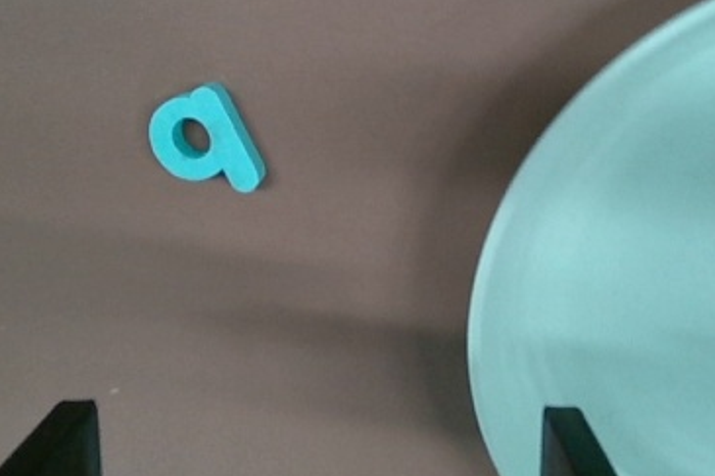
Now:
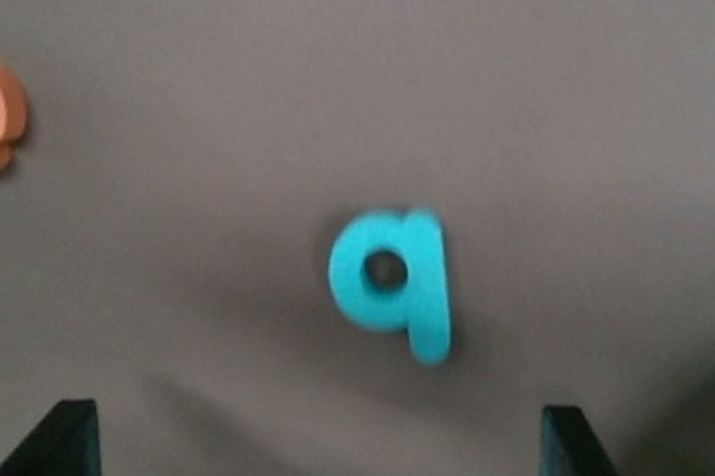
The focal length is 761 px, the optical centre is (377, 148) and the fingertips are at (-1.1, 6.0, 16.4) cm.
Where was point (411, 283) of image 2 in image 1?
[213, 139]
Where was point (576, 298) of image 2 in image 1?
[340, 110]
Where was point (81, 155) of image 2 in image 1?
out of view
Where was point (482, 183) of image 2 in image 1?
[241, 48]
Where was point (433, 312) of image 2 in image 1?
[238, 155]
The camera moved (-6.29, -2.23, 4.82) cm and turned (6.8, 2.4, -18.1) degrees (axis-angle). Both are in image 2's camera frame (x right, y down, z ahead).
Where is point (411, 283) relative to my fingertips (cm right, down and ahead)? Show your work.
Match in image 1: (213, 139)
Lens distortion: small
Corrected for the turn = (213, 139) rotated by (-6.8, -2.4, 18.1) degrees = (176, 172)
Shift in x = 176 − 411 = -235 px
Pixels from centre = 176 − 377 = -201 px
Depth = (focal length × move right − pixels from centre × move ahead) / shift = (761 × (-6.29) − (-201) × 4.82) / (-235) = (-4786.69 − (-968.82)) / (-235) = -3817.87 / (-235) = 16.2 cm
Right of the camera = (x − centre x) × depth / focal length = (411 − 377) × 16.2 / 761 = 0.7 cm
Down from the camera = (y − centre y) × depth / focal length = (283 − 148) × 16.2 / 761 = 2.9 cm
From the fingertips = (right, down, depth) − fingertips = (0.7, 2.9, 16.2) − (-1.1, 6.0, 16.4) = (1.8, -3.1, -0.2) cm
Between the fingers? no
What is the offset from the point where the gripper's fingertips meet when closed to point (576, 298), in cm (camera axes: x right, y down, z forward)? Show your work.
Match in image 1: (340, 110)
Lens distortion: small
Corrected for the turn = (340, 110) rotated by (-6.8, -2.4, 18.1) degrees = (308, 184)
Shift in x = 308 − 576 = -268 px
Pixels from centre = 308 − 377 = -69 px
Depth = (focal length × move right − pixels from centre × move ahead) / shift = (761 × (-6.29) − (-69) × 4.82) / (-268) = (-4786.69 − (-332.58)) / (-268) = -4454.11 / (-268) = 16.6 cm
Right of the camera = (x − centre x) × depth / focal length = (576 − 377) × 16.6 / 761 = 4.3 cm
Down from the camera = (y − centre y) × depth / focal length = (298 − 148) × 16.6 / 761 = 3.3 cm
From the fingertips = (right, down, depth) − fingertips = (4.3, 3.3, 16.6) − (-1.1, 6.0, 16.4) = (5.4, -2.7, 0.2) cm
Between the fingers? no
